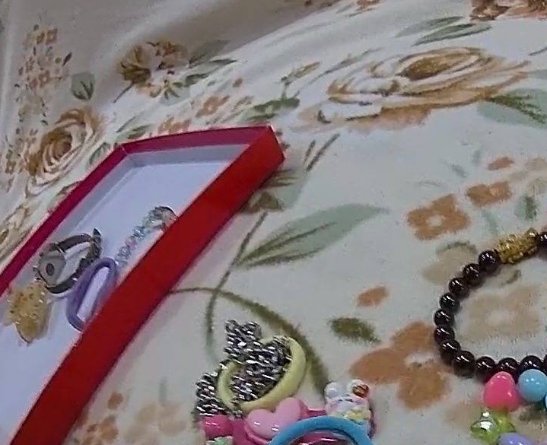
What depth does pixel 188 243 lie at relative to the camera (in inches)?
10.68

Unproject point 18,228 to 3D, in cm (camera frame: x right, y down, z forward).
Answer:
(-37.0, -1.5, 61.2)

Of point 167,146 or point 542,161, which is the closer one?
point 542,161

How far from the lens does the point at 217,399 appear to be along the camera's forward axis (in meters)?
0.18

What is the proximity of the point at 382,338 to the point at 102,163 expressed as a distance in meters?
0.36

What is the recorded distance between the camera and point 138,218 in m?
0.36

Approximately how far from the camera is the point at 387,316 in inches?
6.69

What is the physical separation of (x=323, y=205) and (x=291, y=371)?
0.10 metres

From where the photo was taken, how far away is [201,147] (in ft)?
1.23

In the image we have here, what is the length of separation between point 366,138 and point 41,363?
254mm

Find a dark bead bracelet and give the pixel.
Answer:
[526, 303]

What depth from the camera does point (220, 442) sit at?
0.469ft

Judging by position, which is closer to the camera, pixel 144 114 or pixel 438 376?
pixel 438 376

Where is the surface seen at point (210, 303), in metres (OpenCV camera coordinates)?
(-0.032, 0.040, 0.232)

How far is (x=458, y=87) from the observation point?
26.9cm

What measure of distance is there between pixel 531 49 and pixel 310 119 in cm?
16.2

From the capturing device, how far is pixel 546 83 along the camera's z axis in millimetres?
229

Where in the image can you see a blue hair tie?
(282, 443)

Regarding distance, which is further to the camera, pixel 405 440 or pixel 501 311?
pixel 501 311
